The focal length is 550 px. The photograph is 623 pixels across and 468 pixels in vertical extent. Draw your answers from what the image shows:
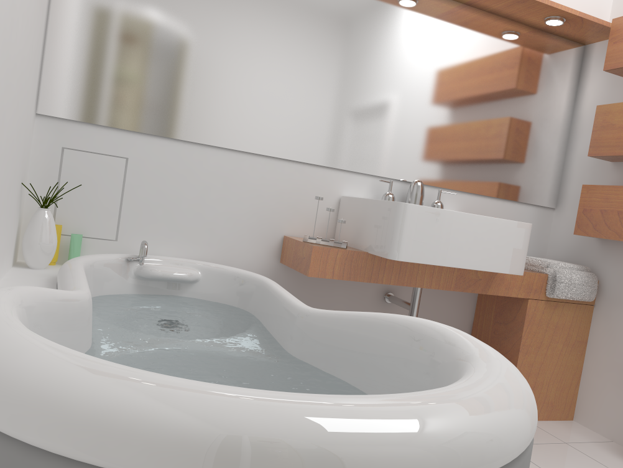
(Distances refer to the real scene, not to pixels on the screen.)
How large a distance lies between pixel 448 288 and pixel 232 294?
931 mm

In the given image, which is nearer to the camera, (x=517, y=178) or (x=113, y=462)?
(x=113, y=462)

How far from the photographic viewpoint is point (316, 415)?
586 millimetres

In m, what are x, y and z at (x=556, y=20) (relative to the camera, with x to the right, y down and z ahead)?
(1.17, -1.02, 2.64)

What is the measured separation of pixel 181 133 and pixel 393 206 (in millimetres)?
905

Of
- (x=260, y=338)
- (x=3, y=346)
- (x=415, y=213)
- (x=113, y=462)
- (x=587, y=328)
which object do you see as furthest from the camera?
(x=587, y=328)

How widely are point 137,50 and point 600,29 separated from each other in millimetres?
2191

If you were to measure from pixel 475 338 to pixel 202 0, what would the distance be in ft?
5.83

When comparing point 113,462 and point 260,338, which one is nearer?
point 113,462

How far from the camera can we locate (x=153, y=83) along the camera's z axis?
2.19 m

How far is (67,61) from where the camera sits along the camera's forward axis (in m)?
2.07

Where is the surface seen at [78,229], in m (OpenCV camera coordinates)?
(-0.91, -0.02, 2.15)

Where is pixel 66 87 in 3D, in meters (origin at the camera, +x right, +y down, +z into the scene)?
(-0.92, -0.55, 2.08)

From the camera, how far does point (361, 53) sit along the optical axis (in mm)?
2493

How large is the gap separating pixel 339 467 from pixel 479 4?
2.58m

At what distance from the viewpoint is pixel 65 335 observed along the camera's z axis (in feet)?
3.93

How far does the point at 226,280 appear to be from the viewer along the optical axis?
217 cm

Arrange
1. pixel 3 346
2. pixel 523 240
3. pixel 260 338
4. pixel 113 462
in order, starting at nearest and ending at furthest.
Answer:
pixel 113 462 → pixel 3 346 → pixel 260 338 → pixel 523 240

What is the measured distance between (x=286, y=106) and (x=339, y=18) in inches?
18.2

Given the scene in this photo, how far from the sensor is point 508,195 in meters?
2.88

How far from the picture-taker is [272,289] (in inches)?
74.7

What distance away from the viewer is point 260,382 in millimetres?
1288

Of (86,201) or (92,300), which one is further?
(86,201)
